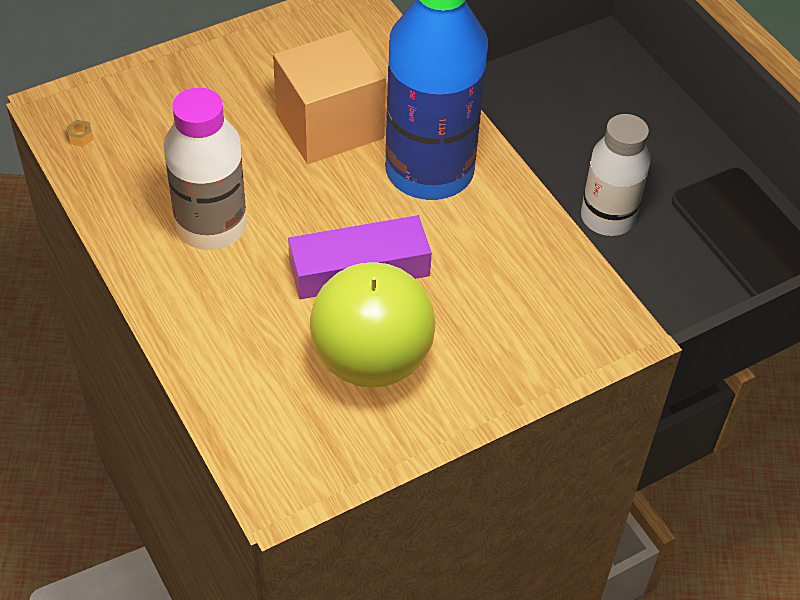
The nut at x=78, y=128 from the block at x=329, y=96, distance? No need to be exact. 18 centimetres
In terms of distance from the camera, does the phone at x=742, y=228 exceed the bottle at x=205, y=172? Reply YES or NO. YES
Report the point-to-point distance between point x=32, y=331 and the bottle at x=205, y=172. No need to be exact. 66 centimetres
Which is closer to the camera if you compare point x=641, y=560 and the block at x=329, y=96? the block at x=329, y=96
